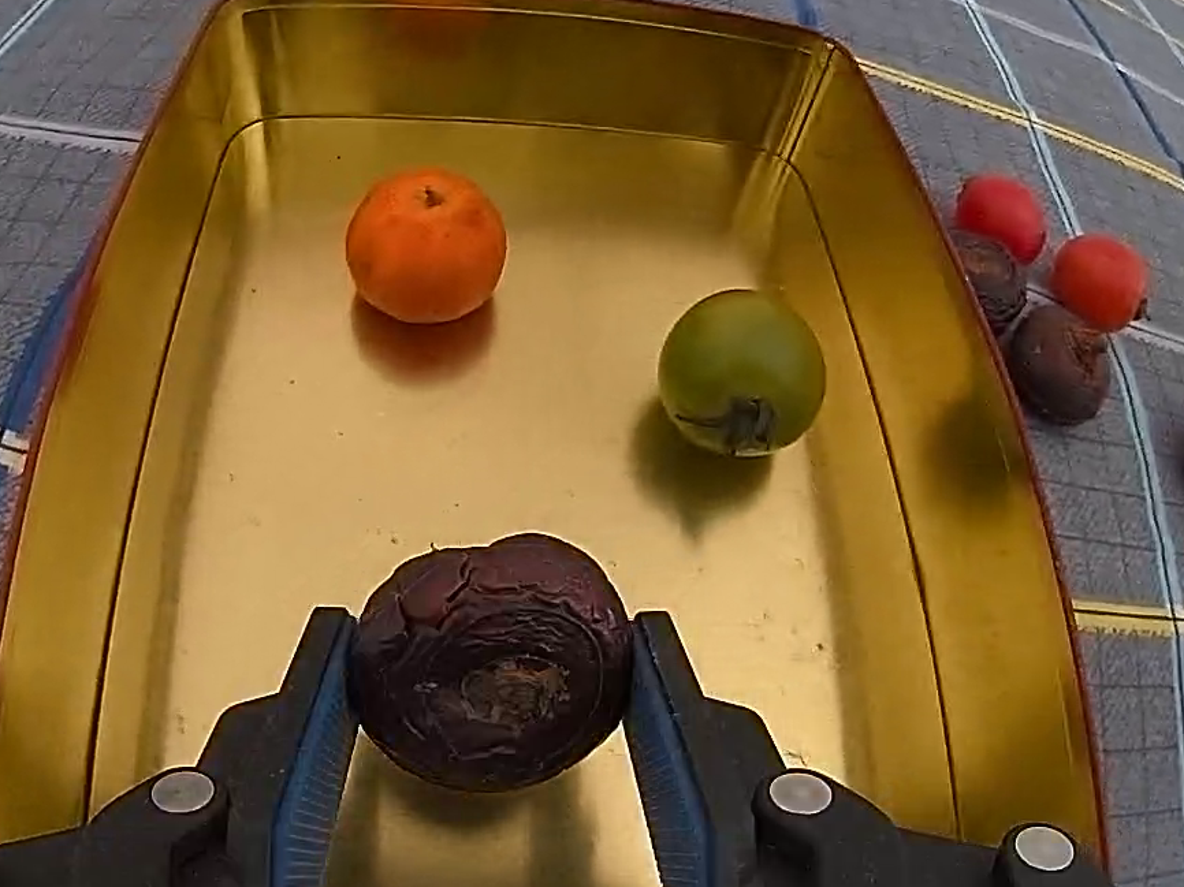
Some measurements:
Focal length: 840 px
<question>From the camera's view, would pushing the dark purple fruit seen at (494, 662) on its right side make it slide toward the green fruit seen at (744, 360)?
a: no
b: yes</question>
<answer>a</answer>
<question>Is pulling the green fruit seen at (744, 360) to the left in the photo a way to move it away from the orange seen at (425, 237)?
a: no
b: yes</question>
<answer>a</answer>
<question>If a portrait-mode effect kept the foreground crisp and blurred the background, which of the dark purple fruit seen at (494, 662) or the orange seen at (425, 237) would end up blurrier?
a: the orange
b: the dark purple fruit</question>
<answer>a</answer>
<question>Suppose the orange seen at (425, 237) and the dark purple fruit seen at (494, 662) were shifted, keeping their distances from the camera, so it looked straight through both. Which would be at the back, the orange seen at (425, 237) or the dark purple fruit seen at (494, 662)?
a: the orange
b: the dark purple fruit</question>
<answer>a</answer>
